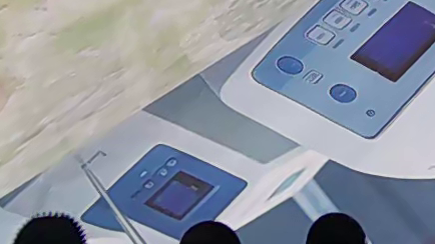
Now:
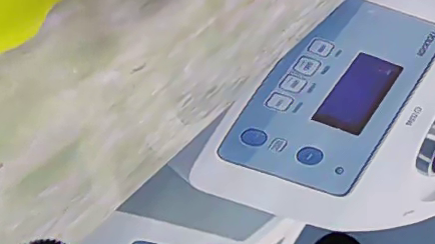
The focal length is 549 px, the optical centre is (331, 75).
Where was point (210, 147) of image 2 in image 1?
[245, 67]
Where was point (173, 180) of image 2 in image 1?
[204, 92]
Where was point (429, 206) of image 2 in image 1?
out of view
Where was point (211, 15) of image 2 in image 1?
out of view
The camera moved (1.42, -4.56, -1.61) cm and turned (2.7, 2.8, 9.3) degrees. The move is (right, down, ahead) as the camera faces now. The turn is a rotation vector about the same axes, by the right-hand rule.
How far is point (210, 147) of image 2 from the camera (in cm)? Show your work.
Same point in image 1: (245, 67)
Lens distortion: small
With the camera's turn undone = (245, 67) rotated by (-2.7, -2.8, -9.3) degrees = (219, 109)
Disparity in y = 109 - 147 = -38 px
Pixels from centre = 109 - 75 = 34 px
Depth = (focal length * move down - pixels from centre * move ahead) / disparity = (549 * (-4.56) - 34 * (-1.61)) / (-38) = (-2503.44 - (-54.74)) / (-38) = -2448.7 / (-38) = 64.4 cm
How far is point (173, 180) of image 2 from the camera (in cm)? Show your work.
Same point in image 1: (204, 92)
Lens distortion: small
With the camera's turn undone = (204, 92) rotated by (-2.7, -2.8, -9.3) degrees = (182, 141)
Disparity in y = 141 - 180 = -39 px
Pixels from centre = 141 - 75 = 66 px
Depth = (focal length * move down - pixels from centre * move ahead) / disparity = (549 * (-4.56) - 66 * (-1.61)) / (-39) = (-2503.44 - (-106.26)) / (-39) = -2397.18 / (-39) = 61.5 cm
